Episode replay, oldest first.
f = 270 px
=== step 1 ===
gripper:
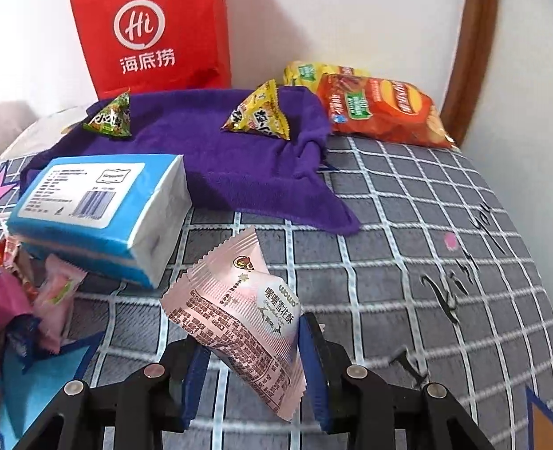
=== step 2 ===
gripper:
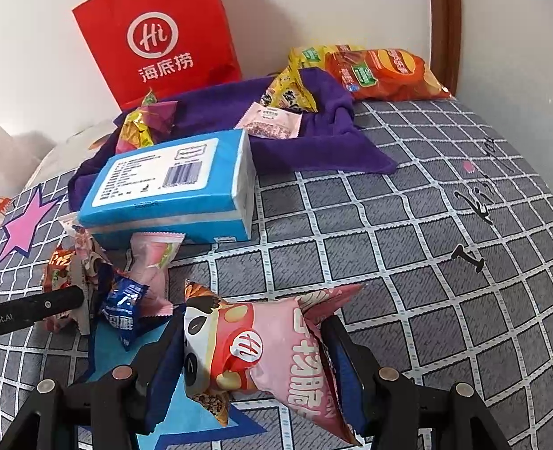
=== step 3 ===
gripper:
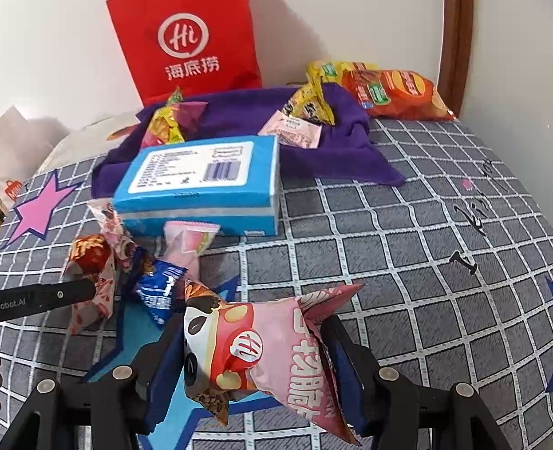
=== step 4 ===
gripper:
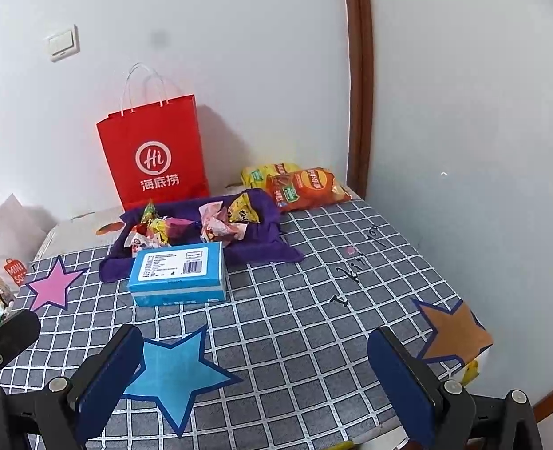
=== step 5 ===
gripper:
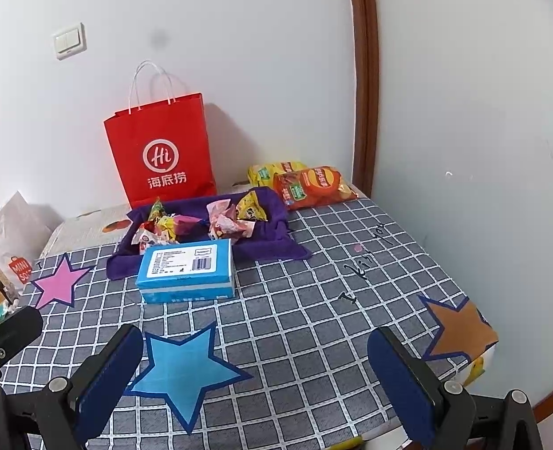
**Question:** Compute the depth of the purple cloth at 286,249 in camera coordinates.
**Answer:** 49.7 cm.

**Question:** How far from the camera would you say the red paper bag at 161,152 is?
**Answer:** 57.2 cm.

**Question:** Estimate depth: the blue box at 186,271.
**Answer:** 40.0 cm.

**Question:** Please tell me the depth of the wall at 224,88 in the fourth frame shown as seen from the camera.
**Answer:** 65.1 cm.

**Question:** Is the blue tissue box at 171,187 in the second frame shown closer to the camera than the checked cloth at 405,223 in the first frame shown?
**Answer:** Yes.

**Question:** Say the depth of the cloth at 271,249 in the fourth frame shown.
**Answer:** 48.9 cm.

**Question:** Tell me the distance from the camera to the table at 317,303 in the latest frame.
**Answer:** 41.3 cm.

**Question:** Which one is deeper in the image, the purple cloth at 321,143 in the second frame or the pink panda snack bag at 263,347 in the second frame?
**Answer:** The purple cloth.

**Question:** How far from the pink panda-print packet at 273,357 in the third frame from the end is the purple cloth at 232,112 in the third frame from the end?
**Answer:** 42.6 cm.

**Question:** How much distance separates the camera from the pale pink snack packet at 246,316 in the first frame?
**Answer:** 9.7 cm.

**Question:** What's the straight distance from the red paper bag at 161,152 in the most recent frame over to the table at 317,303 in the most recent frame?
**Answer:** 46.5 cm.

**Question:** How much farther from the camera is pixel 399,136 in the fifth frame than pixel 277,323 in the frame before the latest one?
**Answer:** 29.6 cm.

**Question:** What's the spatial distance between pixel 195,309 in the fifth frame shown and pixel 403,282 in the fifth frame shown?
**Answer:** 35.6 cm.

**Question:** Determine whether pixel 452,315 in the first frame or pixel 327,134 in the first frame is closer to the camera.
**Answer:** Pixel 452,315 in the first frame.

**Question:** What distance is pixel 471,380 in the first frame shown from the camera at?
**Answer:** 13.2 cm.

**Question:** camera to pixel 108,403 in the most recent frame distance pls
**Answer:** 6.5 cm.

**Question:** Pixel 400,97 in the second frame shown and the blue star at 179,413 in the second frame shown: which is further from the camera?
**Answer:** Pixel 400,97 in the second frame shown.

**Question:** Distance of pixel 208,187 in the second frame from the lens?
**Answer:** 18.9 cm.

